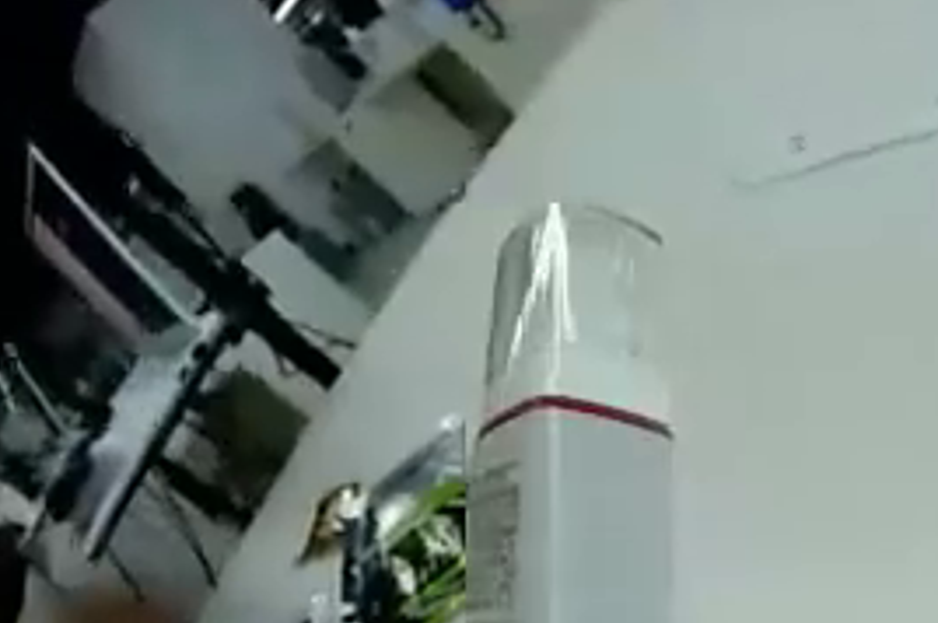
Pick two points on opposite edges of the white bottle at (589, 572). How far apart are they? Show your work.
Physical size ≈ 3.1 cm
Endpoints: (467, 572), (673, 572)
Apparent size = 673 − 467 = 206 px
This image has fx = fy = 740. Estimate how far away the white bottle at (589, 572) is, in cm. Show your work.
Depth = focal length × physical size / apparent size = 740 × 3.1 / 206 = 11.1 cm
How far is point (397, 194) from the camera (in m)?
3.795
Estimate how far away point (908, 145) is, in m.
0.326
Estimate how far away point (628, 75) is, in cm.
70.6
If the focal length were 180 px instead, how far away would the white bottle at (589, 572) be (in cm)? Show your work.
Depth = focal length × physical size / apparent size = 180 × 3.1 / 206 = 2.7 cm
